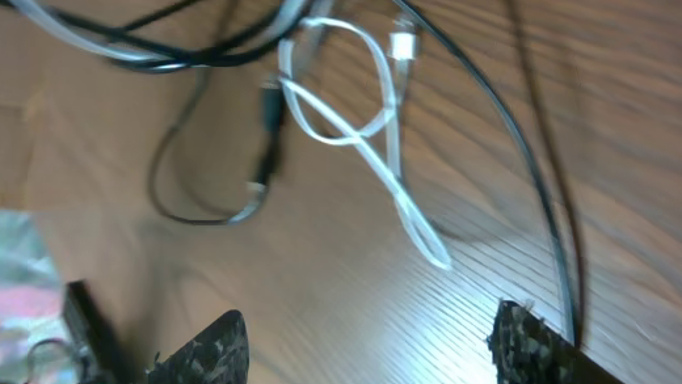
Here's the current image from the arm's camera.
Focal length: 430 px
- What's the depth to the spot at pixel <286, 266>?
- It's roughly 0.324 m from the lens.
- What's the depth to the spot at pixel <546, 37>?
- It's roughly 0.198 m from the lens.
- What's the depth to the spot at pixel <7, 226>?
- It's roughly 0.893 m from the lens.
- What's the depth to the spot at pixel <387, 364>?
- It's roughly 0.259 m from the lens.
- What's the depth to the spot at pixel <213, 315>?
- It's roughly 0.395 m from the lens.
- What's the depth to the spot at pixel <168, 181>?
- It's roughly 0.453 m from the lens.
